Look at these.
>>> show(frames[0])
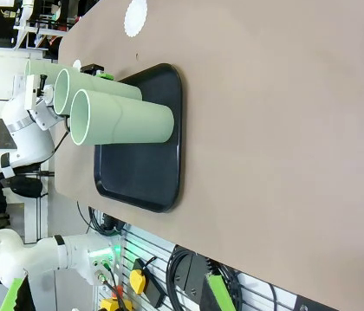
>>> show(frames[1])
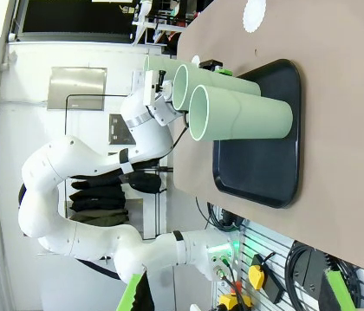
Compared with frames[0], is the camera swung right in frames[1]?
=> no
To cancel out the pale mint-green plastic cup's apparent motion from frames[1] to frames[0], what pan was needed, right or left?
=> left
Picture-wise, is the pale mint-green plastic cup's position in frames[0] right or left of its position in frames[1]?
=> left
